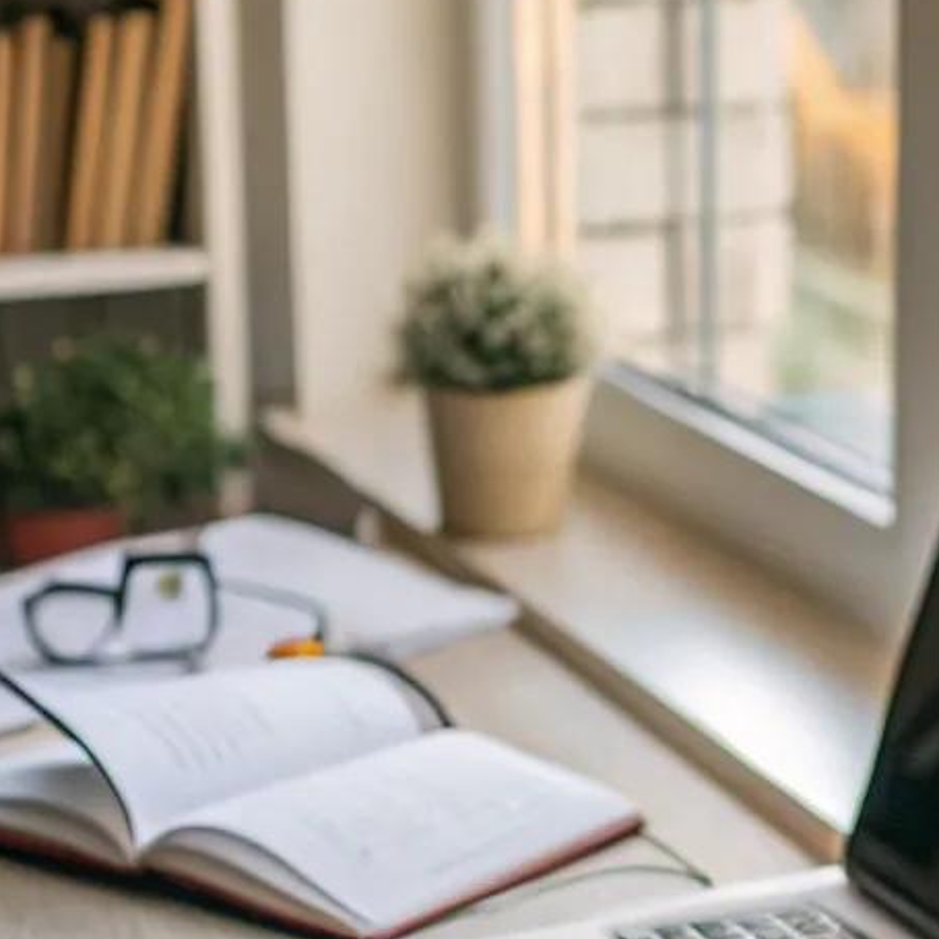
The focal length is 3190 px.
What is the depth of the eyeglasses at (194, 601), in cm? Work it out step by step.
Opposite edges: (22, 616), (324, 612)
Actual span: about 20.2 cm
Span in pixels = sqrt((324 - 22)^2 + (616 - 612)^2) = 302 px
Depth = focal length * actual span / span in pixels = 3190 * 20.2 / 302 = 213.4 cm
